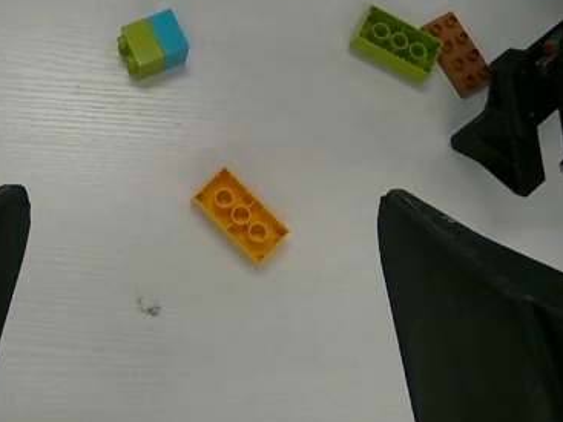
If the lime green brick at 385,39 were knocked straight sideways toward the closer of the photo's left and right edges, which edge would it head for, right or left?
Right.
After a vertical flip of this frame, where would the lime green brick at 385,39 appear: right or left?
Right.
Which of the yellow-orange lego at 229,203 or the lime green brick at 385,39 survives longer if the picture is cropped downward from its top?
The yellow-orange lego.
